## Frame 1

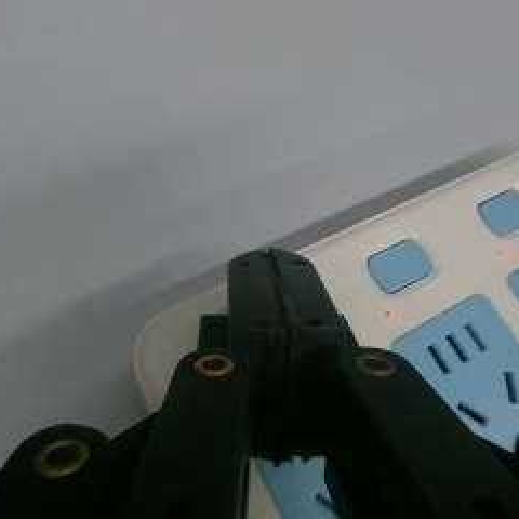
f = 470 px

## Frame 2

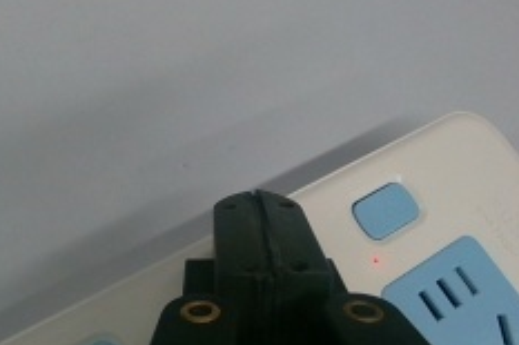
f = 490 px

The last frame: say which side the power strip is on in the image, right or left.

Right.

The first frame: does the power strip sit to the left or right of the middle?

Right.

